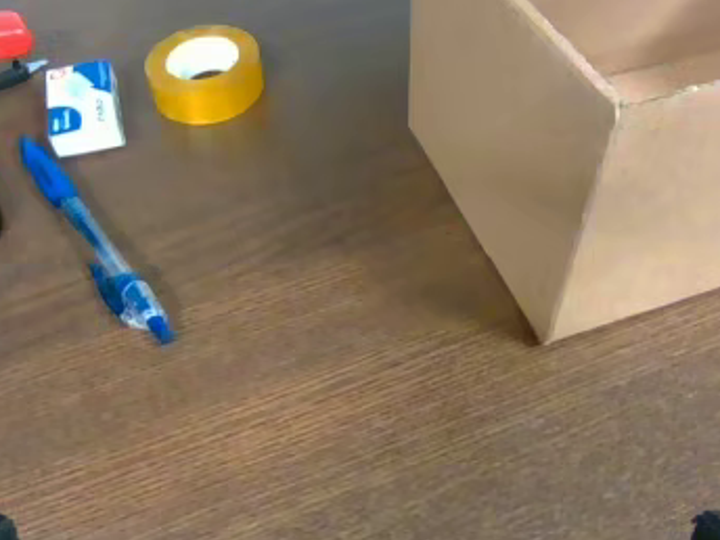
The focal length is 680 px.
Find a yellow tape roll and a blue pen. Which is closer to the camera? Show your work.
Yellow tape roll: pixel (206, 74), depth ≈ 32.0 cm
Blue pen: pixel (126, 294), depth ≈ 25.4 cm
Comparison: 25.4 < 32.0
Closer to the camera: blue pen
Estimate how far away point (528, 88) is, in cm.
19.9
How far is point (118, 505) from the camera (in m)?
0.21
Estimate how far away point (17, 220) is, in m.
0.29
